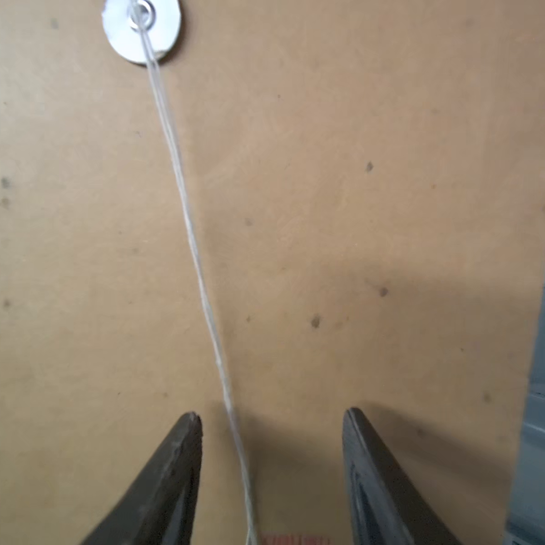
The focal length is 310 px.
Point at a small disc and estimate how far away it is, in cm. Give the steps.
Pixel: (121, 32)
Endpoints: (105, 32), (179, 32)
Apparent span = 179 − 105 = 74 px
Real span ≈ 2.5 cm
Distance from the camera = focal length × real span ÷ apparent span = 310 × 2.5 ÷ 74 = 10.5 cm
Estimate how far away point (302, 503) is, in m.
0.12
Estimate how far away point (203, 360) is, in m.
0.11
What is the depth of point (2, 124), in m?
0.11
